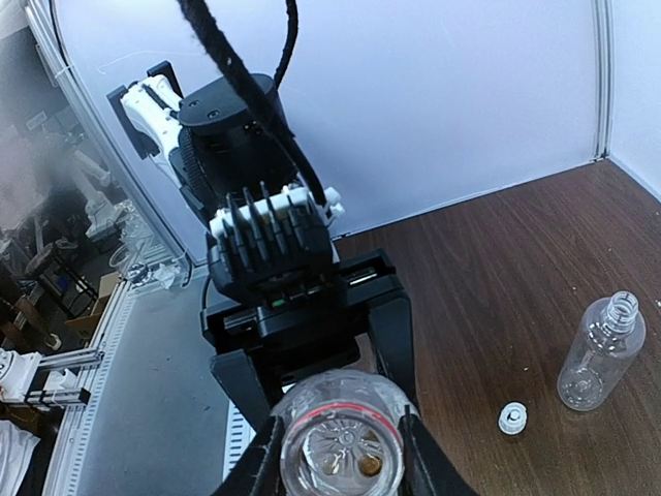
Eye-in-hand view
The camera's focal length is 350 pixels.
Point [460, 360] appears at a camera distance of 17 in.
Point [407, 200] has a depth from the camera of 28 in.
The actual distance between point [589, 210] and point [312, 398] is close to 25 in.
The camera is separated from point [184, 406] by 19 in.
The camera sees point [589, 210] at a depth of 21 in.
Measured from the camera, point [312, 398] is 4 in away.
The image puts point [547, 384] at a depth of 14 in.
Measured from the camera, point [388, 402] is 4 in away.
